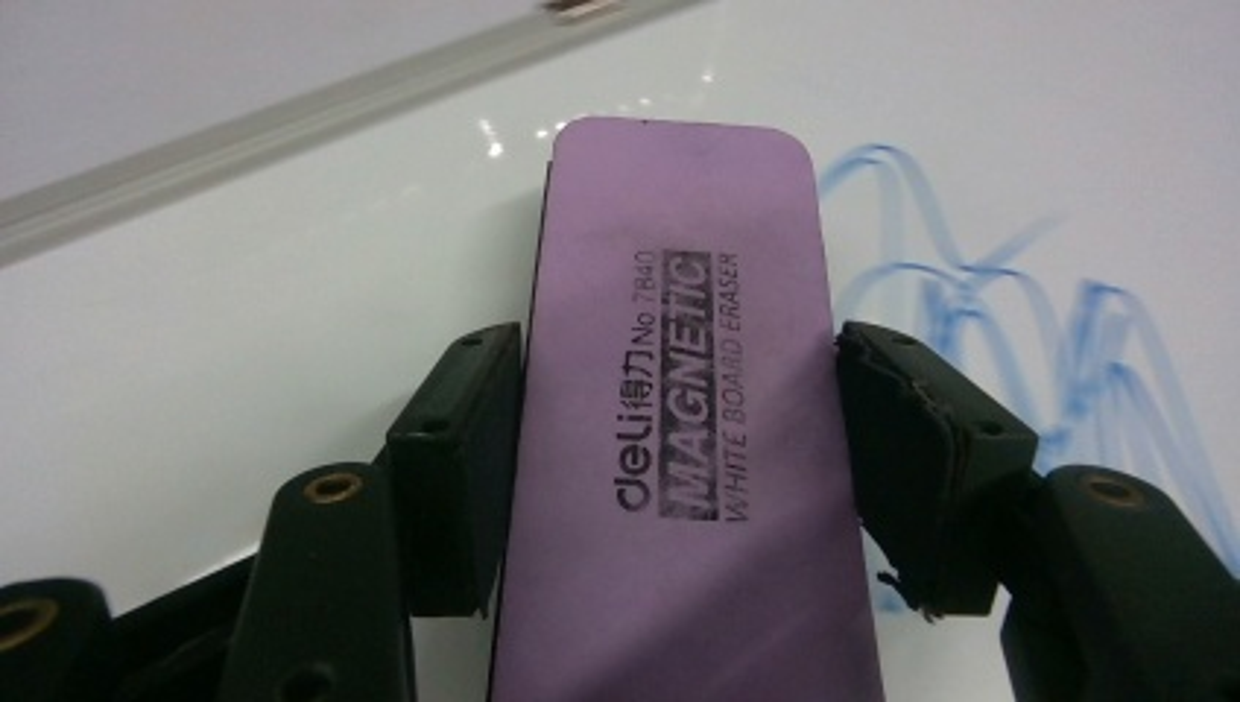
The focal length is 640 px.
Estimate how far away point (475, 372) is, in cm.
8.1
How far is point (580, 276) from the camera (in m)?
0.10
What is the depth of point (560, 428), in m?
0.09
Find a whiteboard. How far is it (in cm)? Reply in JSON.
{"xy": [229, 329], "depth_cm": 13.2}
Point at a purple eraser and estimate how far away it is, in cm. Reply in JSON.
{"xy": [685, 598], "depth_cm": 7.7}
